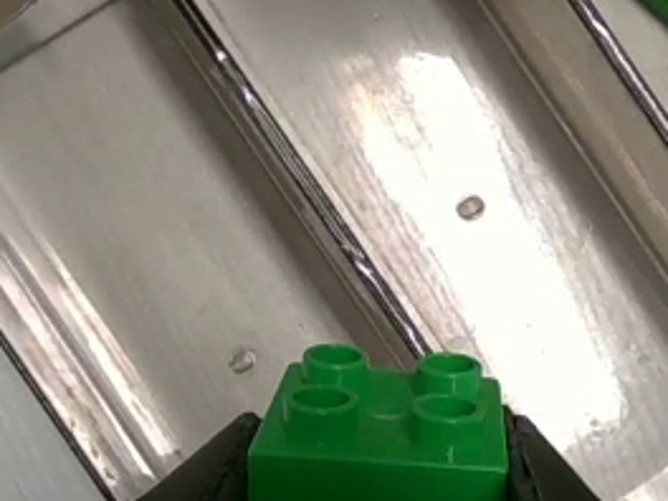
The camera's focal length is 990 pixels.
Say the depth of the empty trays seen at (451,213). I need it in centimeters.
29.3cm

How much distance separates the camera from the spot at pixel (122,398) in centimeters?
28.7cm

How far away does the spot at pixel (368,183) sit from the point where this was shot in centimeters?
29.4cm

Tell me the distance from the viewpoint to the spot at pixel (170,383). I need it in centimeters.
28.7cm

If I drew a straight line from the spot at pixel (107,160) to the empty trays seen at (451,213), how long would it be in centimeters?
10.1cm

